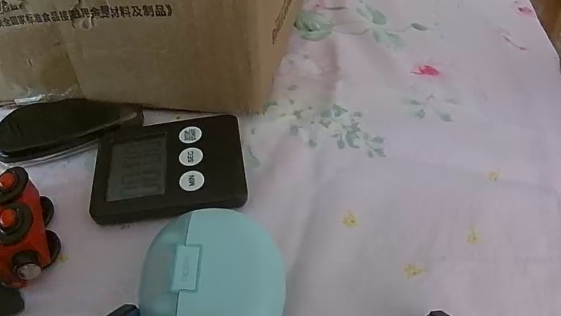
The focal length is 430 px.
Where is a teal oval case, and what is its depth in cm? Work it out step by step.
Position in the image: (213, 274)
Endpoints: (139, 288), (285, 288)
Size in pixels = 285 - 139 = 146 px
Physical size ≈ 5.0 cm
Distance from the camera = focal length * physical size / size in pixels = 430 * 5.0 / 146 = 14.7 cm
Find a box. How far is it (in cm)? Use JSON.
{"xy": [201, 42], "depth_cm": 17.1}
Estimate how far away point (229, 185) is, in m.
0.176
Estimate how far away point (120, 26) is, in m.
0.167
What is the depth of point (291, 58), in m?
0.243
